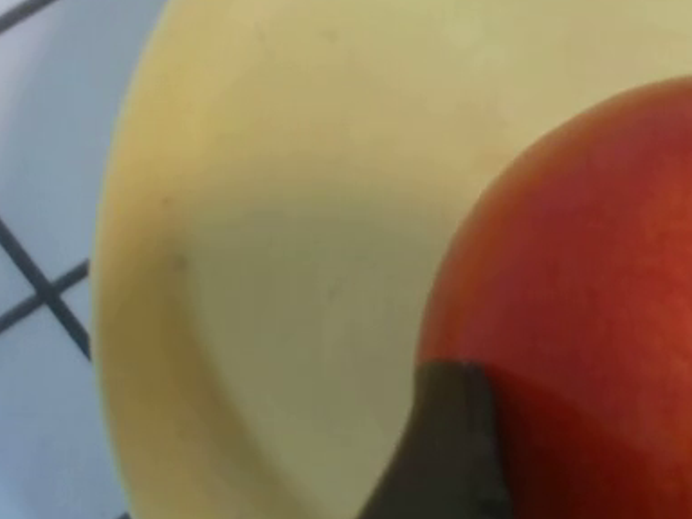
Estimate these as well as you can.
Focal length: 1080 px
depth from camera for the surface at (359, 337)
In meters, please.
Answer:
0.207
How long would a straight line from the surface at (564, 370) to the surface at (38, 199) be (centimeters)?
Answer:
13.2
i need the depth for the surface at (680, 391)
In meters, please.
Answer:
0.091
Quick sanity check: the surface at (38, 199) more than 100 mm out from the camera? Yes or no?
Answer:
Yes
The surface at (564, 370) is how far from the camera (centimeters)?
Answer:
9.6
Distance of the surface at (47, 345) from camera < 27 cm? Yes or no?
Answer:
Yes
